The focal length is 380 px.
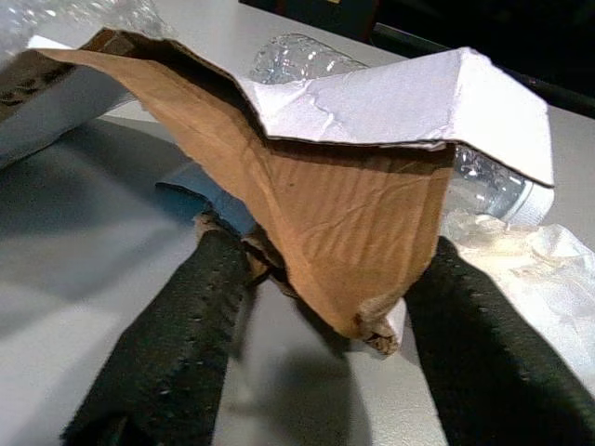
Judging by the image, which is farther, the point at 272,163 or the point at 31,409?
the point at 272,163

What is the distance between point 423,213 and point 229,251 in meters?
0.049

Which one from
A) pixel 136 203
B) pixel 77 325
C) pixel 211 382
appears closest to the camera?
pixel 211 382

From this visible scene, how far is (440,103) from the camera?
3.92 inches

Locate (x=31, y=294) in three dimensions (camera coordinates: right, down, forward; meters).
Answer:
(-0.073, 0.021, 0.103)

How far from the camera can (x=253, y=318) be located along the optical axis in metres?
0.117

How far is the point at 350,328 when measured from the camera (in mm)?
90

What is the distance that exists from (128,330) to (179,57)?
0.313ft

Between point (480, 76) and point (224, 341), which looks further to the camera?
point (480, 76)

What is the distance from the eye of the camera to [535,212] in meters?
0.169

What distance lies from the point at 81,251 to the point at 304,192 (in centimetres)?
7.4

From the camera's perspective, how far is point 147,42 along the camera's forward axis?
118 millimetres

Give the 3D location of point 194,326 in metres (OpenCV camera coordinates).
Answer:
(-0.017, 0.018, 0.064)

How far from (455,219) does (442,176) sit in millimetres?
57

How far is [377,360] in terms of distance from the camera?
0.382 ft

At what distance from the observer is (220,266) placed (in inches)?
3.12

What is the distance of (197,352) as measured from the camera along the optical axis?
0.064 m
